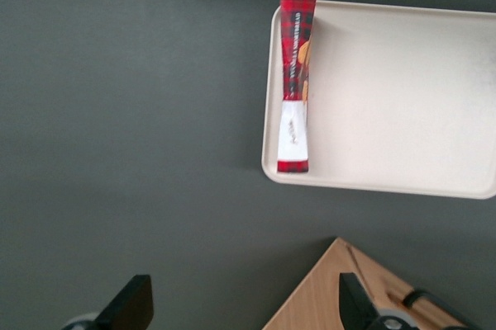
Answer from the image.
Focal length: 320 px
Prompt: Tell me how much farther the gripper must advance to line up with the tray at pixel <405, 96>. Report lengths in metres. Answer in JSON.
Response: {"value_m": 0.334}

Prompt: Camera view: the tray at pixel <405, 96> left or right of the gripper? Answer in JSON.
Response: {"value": "right"}

